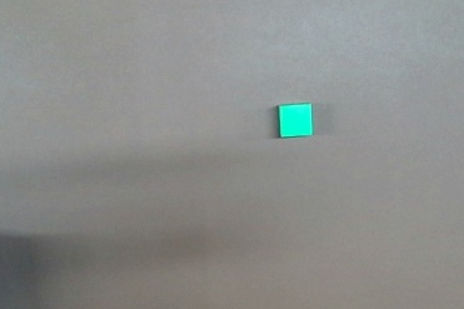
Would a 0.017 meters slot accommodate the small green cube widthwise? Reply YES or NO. NO
